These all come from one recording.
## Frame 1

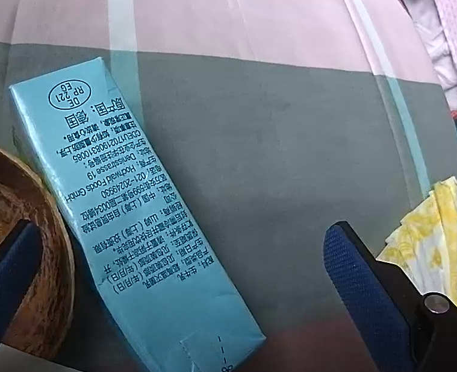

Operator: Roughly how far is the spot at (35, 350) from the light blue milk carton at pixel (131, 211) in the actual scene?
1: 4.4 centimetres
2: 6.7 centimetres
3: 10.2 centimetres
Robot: 2
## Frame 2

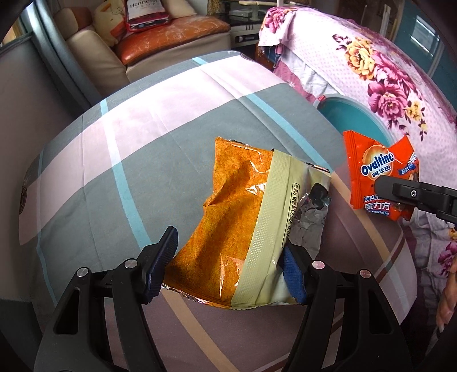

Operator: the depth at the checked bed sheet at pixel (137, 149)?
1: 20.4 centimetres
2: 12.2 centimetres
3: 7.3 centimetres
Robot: 1
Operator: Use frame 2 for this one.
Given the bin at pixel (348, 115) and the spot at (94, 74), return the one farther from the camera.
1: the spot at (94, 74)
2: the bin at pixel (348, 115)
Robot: 1
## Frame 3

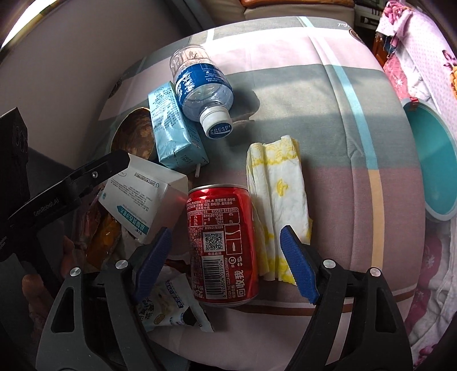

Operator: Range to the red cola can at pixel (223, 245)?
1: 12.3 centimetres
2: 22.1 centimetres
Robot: 1
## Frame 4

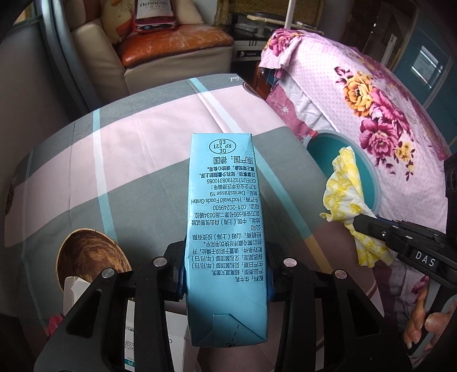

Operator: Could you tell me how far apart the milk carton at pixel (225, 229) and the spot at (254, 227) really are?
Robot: 1.4 centimetres
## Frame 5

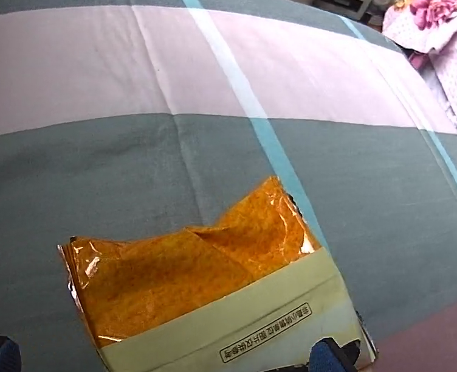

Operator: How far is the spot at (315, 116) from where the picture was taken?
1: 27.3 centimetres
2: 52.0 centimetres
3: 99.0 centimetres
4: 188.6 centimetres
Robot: 1
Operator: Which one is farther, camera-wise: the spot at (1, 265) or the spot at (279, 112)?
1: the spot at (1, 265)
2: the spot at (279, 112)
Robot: 2
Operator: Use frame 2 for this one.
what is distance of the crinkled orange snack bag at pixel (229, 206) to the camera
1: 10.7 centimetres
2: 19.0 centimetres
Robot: 1
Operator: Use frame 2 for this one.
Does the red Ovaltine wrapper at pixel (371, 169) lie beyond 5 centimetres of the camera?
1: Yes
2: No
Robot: 1
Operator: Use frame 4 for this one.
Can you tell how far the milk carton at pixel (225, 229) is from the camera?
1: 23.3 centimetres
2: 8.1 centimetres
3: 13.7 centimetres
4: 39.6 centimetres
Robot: 2
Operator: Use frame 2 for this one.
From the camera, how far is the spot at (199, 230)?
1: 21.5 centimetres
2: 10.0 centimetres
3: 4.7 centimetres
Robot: 2
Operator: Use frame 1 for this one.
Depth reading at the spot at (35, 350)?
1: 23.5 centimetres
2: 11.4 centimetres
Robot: 2
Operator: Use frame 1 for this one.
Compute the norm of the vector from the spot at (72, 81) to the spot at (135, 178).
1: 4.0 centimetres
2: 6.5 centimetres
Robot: 1
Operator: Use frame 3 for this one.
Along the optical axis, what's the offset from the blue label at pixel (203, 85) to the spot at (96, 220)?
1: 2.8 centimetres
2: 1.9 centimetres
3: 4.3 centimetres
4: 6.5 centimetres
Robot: 3
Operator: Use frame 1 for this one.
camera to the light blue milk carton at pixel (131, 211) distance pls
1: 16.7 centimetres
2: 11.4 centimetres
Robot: 2
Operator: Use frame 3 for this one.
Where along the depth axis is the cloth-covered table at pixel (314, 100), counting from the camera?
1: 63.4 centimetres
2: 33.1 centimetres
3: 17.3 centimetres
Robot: 3
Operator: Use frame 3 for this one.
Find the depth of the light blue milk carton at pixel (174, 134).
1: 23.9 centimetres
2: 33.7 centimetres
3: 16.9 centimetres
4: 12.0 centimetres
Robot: 3
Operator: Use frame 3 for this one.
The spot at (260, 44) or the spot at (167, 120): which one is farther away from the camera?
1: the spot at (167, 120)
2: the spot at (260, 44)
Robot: 2
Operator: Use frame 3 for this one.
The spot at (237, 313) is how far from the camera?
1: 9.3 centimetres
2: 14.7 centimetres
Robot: 2
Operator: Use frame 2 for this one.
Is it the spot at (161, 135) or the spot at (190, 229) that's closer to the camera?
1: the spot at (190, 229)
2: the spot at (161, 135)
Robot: 1
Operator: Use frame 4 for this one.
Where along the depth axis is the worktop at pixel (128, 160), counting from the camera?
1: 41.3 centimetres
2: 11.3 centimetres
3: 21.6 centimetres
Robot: 3
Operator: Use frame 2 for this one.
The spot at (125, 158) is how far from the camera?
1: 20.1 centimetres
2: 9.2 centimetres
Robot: 1
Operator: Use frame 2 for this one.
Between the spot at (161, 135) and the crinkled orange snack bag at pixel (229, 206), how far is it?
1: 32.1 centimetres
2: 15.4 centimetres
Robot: 2
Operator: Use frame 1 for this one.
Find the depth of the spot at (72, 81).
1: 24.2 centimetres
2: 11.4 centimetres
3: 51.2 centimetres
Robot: 2
